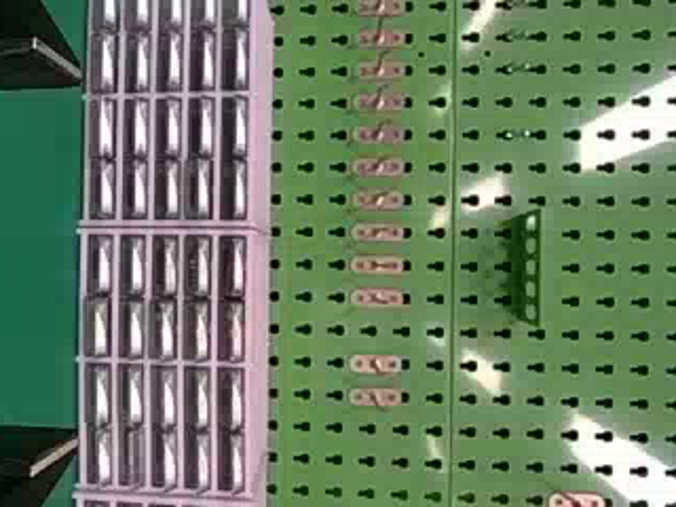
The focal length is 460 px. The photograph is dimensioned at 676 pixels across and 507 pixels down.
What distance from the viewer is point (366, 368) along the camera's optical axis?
69.4 cm

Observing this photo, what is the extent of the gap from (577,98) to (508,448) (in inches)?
21.05

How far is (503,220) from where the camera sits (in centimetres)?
70.4

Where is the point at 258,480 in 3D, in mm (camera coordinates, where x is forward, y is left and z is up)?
(613, 109, -312)

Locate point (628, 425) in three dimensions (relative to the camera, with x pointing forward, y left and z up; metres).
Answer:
(0.696, -0.424, -0.253)

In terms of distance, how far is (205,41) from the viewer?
55.0cm

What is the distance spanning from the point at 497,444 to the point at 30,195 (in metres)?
0.704

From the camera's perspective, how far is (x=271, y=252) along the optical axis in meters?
0.699

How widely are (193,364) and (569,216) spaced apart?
1.886 ft

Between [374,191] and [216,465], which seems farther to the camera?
[374,191]

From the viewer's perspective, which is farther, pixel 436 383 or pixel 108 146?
pixel 436 383

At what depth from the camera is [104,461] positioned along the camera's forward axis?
21.10 inches

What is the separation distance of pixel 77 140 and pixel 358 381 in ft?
1.677

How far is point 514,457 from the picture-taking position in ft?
2.276

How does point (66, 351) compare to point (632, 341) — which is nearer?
point (66, 351)

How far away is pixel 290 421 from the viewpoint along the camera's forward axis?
692mm

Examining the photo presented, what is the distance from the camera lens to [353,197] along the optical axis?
0.702m

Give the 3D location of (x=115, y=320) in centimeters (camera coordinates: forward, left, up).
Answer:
(54.2, 27.6, -8.2)

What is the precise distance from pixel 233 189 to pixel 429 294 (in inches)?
13.15

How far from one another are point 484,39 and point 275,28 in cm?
32.0

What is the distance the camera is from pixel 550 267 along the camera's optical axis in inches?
24.81
